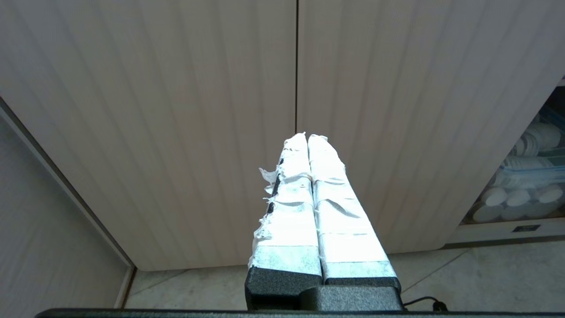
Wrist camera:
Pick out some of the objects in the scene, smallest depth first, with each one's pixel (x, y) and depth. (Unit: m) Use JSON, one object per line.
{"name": "beige wooden cabinet", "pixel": [163, 116], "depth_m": 0.443}
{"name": "white plastic cup", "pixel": [515, 163], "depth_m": 0.704}
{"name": "white plastic cup", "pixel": [518, 149], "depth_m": 0.758}
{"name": "white plastic cup", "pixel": [549, 194], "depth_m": 0.760}
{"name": "white plastic cup", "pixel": [493, 196], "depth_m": 0.761}
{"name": "white plastic cup", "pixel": [518, 197], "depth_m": 0.768}
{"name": "white plastic cup", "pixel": [532, 141], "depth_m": 0.769}
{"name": "white plastic cup", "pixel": [538, 210], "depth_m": 0.802}
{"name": "white plastic cup", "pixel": [548, 136], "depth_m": 0.807}
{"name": "white plastic cup", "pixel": [510, 213], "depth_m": 0.812}
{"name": "white plastic cup", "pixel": [481, 213], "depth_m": 0.813}

